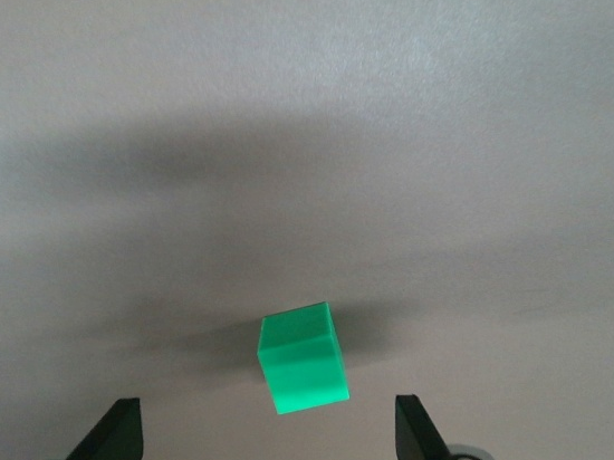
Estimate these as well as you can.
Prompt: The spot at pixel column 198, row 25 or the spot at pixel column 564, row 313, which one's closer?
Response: The spot at pixel column 198, row 25.

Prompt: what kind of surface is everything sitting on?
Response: it's a plain, greyish surface with some soft shadows across it.

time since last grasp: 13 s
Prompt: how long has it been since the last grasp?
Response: 13 seconds

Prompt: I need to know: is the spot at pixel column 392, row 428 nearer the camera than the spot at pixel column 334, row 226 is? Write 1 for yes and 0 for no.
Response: 0

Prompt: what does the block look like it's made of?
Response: it looks like smooth plastic, though it's hard to be certain.

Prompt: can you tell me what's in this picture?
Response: a small green cube sits on a plain grey surface, with the dark tips of a gripper poking in at the bottom edge.

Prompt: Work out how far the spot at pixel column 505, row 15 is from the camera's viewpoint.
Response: 180 millimetres.

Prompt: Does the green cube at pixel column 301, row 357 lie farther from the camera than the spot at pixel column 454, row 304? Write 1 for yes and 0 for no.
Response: 0

